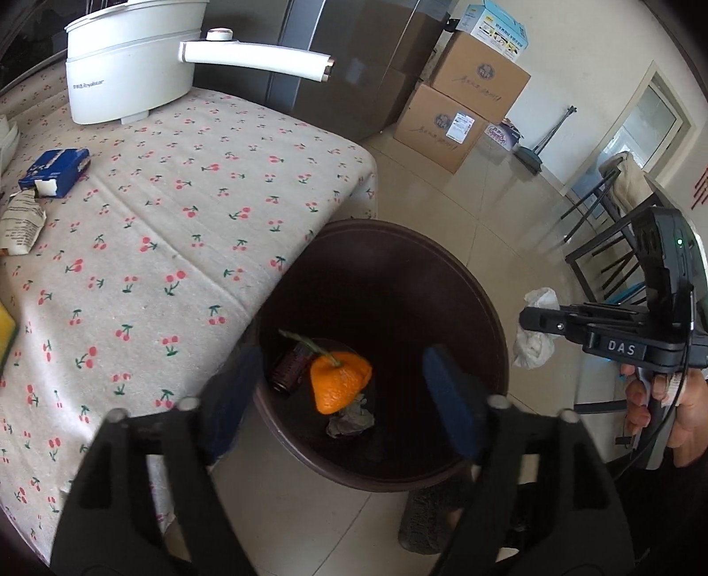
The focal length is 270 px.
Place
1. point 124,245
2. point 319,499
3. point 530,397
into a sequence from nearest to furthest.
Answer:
point 124,245
point 319,499
point 530,397

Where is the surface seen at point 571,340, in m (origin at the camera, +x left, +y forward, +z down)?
(-0.164, 0.139, 0.044)

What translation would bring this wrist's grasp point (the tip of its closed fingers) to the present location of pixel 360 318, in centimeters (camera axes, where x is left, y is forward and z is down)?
(-3.0, 29.7, 2.8)

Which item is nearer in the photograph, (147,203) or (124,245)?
(124,245)

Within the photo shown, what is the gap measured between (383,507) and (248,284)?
471mm

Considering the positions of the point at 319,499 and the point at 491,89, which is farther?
the point at 491,89

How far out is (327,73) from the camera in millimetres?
262

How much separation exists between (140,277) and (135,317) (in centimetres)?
2.9

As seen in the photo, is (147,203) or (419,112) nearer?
(147,203)

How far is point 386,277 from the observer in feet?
1.115

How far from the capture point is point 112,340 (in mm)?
113

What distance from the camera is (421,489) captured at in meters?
0.344

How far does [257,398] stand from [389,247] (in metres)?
0.213

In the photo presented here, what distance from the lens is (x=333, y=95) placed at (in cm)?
51.0

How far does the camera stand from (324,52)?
36.5 centimetres

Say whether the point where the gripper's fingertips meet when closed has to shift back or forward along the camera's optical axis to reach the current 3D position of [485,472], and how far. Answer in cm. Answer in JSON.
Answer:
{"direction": "back", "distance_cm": 8.3}

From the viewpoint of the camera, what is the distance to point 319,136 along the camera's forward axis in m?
0.307

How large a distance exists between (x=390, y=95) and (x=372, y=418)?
3.293ft

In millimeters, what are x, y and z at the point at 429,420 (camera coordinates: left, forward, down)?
(-114, 306, 183)

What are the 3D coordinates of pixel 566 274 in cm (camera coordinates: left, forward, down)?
(-114.5, 104.0, -2.5)

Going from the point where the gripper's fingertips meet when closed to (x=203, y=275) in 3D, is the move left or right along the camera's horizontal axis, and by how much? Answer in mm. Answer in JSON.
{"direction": "left", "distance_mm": 88}

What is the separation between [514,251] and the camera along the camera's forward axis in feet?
3.020

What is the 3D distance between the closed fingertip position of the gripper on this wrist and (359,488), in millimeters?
110

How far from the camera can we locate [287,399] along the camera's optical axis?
0.409 meters

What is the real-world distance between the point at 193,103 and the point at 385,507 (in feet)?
2.413

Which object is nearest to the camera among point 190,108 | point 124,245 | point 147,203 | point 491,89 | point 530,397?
point 124,245

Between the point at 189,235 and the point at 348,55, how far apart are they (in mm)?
526
